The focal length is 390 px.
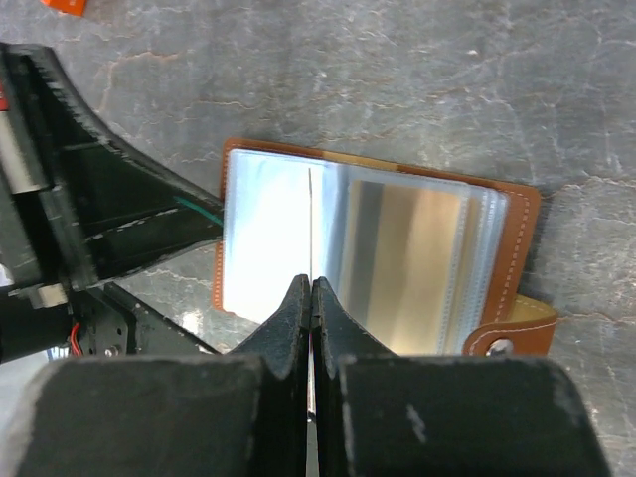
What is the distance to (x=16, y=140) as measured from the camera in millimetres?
136

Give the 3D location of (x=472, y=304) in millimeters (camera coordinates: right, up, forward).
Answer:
(63, -26, 156)

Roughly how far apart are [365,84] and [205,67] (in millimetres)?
111

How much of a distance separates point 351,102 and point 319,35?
3.9cm

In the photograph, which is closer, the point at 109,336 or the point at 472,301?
the point at 472,301

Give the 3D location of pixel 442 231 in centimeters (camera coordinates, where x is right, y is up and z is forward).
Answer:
(5.1, 0.4, 15.8)

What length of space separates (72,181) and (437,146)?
155mm

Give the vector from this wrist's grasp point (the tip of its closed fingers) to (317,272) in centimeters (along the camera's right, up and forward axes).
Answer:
(0.3, 0.1, 4.7)

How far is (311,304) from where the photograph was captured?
4.57 inches

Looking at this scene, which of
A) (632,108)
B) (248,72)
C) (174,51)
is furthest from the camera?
(174,51)

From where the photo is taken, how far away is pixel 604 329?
0.143 m

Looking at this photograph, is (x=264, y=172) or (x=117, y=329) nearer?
(x=264, y=172)

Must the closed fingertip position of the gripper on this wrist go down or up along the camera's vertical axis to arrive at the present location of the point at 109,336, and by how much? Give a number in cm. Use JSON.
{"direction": "down", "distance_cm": 6.2}

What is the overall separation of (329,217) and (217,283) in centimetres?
10.0

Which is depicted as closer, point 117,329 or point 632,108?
point 632,108

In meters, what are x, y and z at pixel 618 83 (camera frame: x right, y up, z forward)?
(0.103, 0.053, 0.132)

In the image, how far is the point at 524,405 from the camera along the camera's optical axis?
32 millimetres

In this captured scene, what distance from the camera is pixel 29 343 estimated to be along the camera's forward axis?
31.5 centimetres

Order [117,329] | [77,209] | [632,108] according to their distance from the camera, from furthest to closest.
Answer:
[117,329]
[77,209]
[632,108]

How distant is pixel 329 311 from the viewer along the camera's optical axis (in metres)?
0.106

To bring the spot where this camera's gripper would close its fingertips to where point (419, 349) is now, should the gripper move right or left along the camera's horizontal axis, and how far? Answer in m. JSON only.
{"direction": "right", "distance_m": 0.048}

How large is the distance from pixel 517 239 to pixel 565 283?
0.98 inches

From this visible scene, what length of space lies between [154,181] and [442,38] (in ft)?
0.470

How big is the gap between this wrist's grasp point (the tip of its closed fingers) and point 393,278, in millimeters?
45

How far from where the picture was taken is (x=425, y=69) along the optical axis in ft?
0.544

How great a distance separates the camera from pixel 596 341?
14.4cm

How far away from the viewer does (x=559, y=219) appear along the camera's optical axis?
14.6cm
